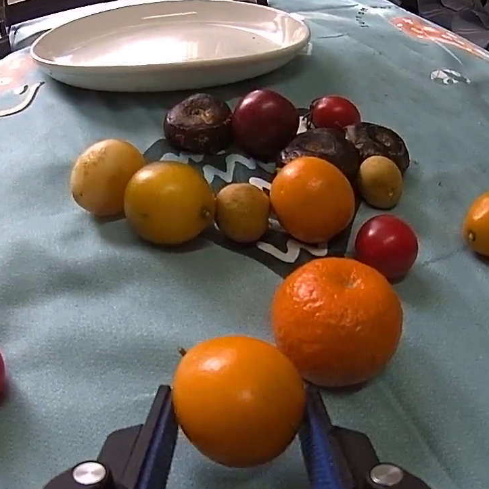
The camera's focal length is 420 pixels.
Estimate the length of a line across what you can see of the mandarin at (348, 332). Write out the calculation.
True span ≈ 4.4 cm
Endpoints: (295, 270), (380, 370)
Span in the image = √((380 - 295)² + (370 - 270)²) = 131 px
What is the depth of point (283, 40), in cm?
35.3
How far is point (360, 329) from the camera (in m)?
0.123
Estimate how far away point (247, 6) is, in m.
0.387
